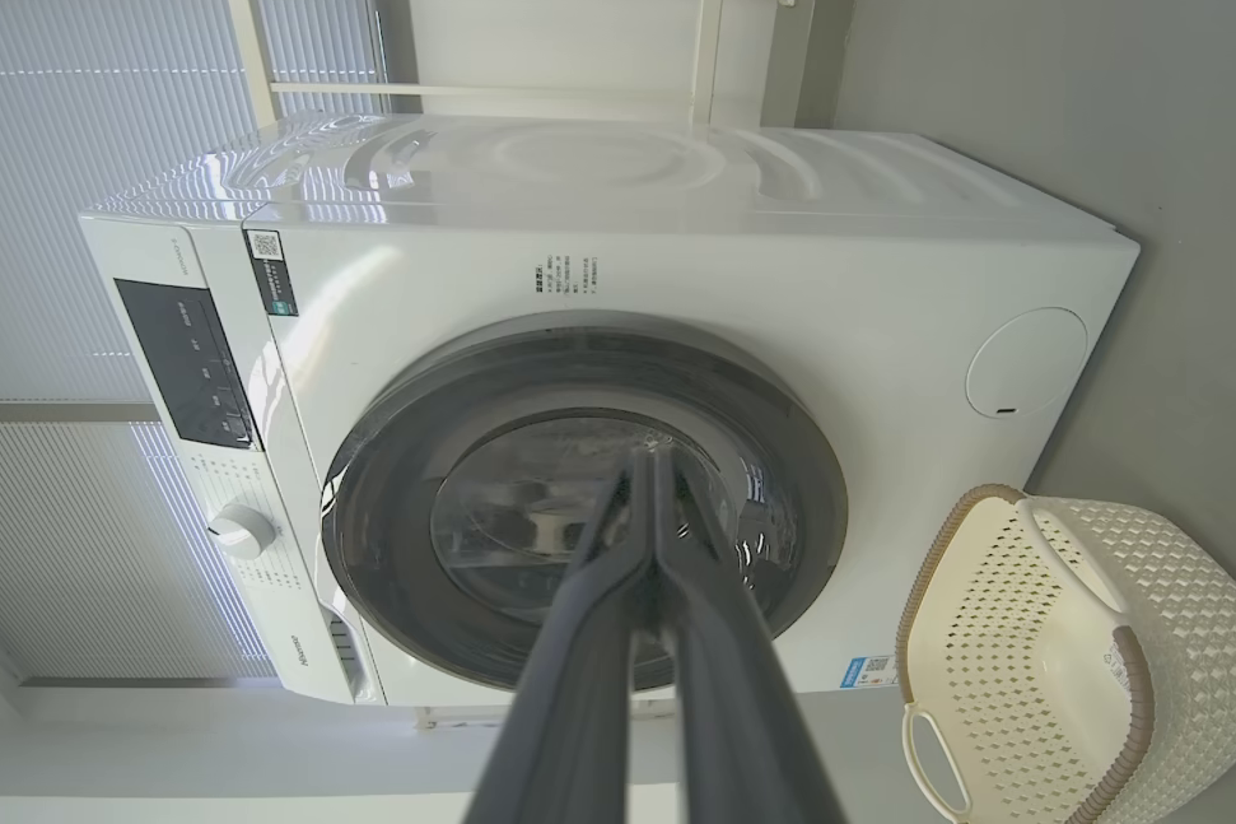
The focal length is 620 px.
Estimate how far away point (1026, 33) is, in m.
0.609
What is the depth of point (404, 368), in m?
0.467
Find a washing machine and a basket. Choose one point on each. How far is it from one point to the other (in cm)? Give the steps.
Washing machine: pixel (444, 303), depth ≈ 44.3 cm
Basket: pixel (1044, 634), depth ≈ 55.9 cm
Gap across the image ≈ 59.1 cm
Depth gap = 55.9 − 44.3 = 11.6 cm
Distance = √(gap across the image² + depth gap²) = √(59.1² + 11.6²) = 60.2 cm
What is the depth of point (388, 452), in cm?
46.9
